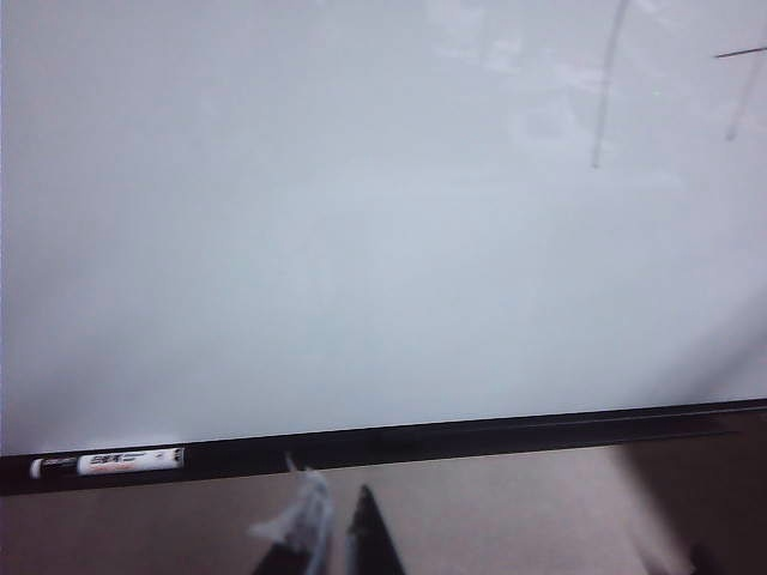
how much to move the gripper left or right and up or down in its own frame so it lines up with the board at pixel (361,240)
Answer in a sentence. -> Aligning the claw with the board at pixel (361,240) in the gripper's frame takes 1.6 cm to the left and 7.3 cm down.
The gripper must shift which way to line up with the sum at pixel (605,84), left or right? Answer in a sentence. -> The sum at pixel (605,84) is positioned to the gripper's right.
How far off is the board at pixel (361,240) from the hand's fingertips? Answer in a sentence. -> The Euclidean distance from the gripper fingertips to the board at pixel (361,240) is 28.9 cm.
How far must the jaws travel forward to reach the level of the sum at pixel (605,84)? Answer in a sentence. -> The approach-axis offset between the TCP and the sum at pixel (605,84) is 31.1 cm.
